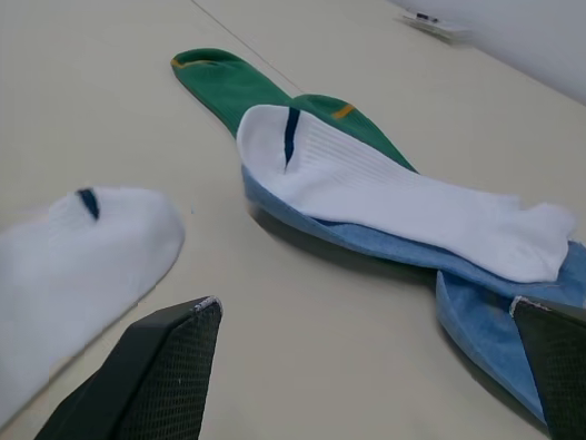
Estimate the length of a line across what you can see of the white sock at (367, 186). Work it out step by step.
Actual size ≈ 21.0 cm
Edges: (237, 138), (563, 259)
Size in the image = sqrt((563 - 237)^2 + (259 - 138)^2) = 348 px
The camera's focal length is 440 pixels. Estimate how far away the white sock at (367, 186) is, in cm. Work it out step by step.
Depth = focal length * actual size / size in the image = 440 * 21.0 / 348 = 26.6 cm
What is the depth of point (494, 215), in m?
0.284
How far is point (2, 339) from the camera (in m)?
0.167
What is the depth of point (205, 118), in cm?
33.5
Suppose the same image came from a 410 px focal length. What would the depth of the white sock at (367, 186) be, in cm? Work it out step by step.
Depth = focal length * actual size / size in the image = 410 * 21.0 / 348 = 24.7 cm
